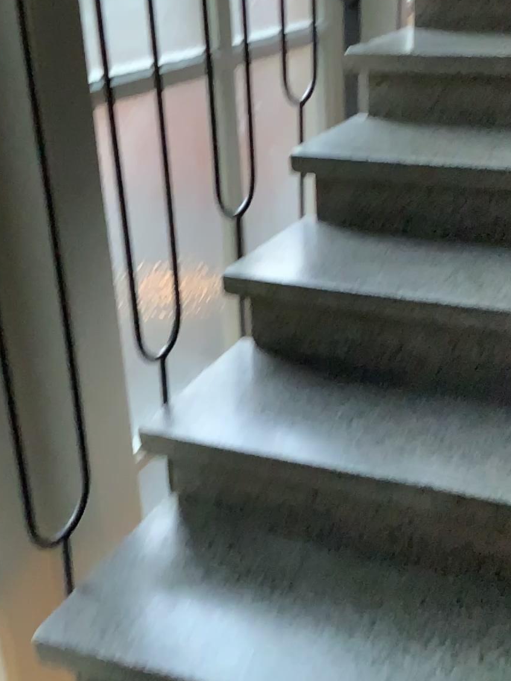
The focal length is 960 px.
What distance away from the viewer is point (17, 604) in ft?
6.86

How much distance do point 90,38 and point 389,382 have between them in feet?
2.66

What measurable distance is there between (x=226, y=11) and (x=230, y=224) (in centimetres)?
55

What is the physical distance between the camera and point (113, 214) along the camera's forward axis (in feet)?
5.08

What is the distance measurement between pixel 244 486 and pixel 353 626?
29 centimetres

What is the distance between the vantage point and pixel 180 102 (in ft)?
7.88

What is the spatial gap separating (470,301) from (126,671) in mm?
807

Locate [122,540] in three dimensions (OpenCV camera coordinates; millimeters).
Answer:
(-266, 400, 1960)

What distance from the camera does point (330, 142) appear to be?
6.95 feet

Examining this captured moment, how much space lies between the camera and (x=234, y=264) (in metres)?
1.87

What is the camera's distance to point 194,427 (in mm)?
1585

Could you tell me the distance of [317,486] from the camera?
4.88ft

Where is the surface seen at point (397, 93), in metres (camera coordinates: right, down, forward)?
(0.33, -0.57, 2.16)

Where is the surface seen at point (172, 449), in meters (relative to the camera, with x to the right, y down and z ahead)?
(-0.13, 0.18, 1.57)

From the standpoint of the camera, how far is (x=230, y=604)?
1439 mm

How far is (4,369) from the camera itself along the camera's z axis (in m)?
1.83
